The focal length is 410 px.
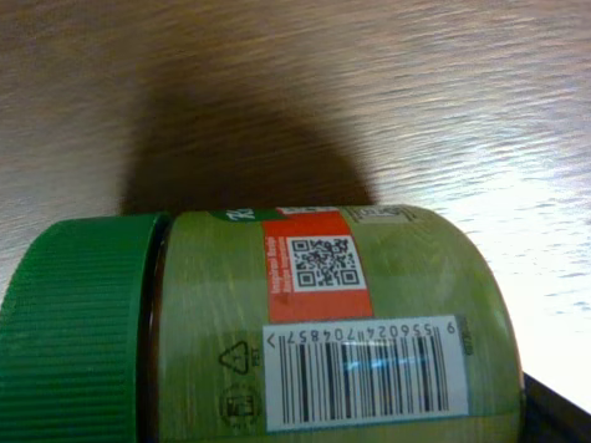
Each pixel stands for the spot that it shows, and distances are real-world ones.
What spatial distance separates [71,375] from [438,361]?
0.184ft

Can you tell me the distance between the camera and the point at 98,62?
8.9cm

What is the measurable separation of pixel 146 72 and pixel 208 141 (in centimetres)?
2.1

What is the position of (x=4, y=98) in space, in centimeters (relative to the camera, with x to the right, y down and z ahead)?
(-6.8, -2.9, 9.0)

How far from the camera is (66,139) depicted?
0.10 meters

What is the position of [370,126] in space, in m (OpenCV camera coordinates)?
(0.019, -0.025, 0.105)

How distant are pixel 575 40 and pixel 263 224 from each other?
9.1 centimetres

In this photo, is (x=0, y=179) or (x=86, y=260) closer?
(x=86, y=260)

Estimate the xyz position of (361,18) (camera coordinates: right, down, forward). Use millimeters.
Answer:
(15, -47, 93)

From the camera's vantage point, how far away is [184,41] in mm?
90

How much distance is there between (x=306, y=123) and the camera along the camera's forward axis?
10.3cm

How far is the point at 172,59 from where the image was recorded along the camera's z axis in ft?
0.30

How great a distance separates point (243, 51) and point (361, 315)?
65 millimetres

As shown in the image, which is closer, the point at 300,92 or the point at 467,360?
the point at 467,360

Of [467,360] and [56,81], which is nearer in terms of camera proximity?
[467,360]

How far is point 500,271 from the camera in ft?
0.44

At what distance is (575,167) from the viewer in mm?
119

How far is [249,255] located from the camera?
71 mm

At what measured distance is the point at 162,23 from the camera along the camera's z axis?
0.287 feet

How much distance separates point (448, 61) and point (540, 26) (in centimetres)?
2.3
